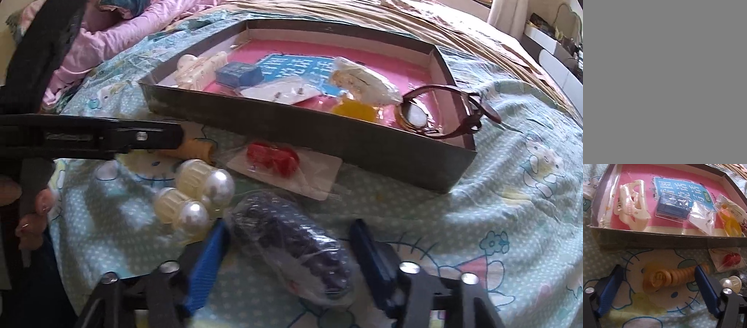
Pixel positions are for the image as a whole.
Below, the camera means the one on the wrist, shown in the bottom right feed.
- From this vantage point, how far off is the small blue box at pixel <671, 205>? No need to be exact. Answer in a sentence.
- Seen from the camera, the small blue box at pixel <671, 205> lies at a depth of 0.15 metres.
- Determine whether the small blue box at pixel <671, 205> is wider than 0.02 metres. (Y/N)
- Y
